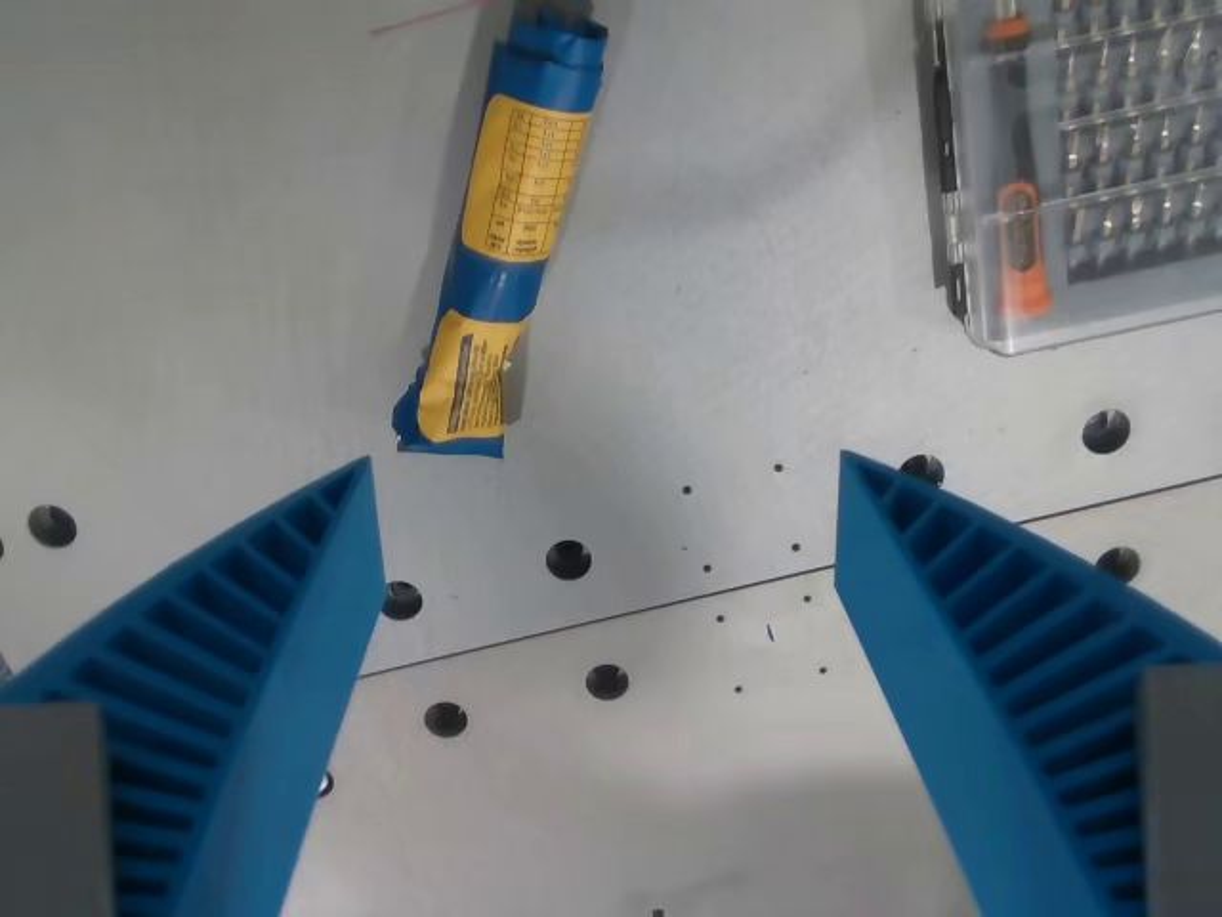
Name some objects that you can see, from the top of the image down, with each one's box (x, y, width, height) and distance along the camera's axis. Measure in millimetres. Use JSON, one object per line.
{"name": "orange and black screwdriver", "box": [985, 0, 67, 317], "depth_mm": 397}
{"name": "clear plastic toolbox", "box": [936, 0, 286, 353], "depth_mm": 379}
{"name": "blue and yellow tube", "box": [391, 11, 216, 446], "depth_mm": 347}
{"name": "silver screwdriver bit", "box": [1155, 29, 21, 46], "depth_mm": 370}
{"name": "silver screwdriver bit", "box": [1090, 42, 23, 73], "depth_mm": 374}
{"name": "silver screwdriver bit", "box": [1062, 50, 17, 70], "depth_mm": 372}
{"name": "silver screwdriver bit", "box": [1184, 105, 23, 67], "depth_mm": 383}
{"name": "silver screwdriver bit", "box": [1153, 111, 23, 67], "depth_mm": 384}
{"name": "silver screwdriver bit", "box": [1125, 120, 21, 65], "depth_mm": 384}
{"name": "silver screwdriver bit", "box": [1090, 124, 25, 67], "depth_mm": 385}
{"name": "silver screwdriver bit", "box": [1186, 183, 21, 65], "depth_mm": 391}
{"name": "silver screwdriver bit", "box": [1157, 191, 19, 59], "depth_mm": 392}
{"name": "silver screwdriver bit", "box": [1125, 197, 23, 63], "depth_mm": 395}
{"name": "silver screwdriver bit", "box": [1096, 206, 23, 61], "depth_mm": 395}
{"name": "silver screwdriver bit", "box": [1069, 206, 19, 63], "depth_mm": 390}

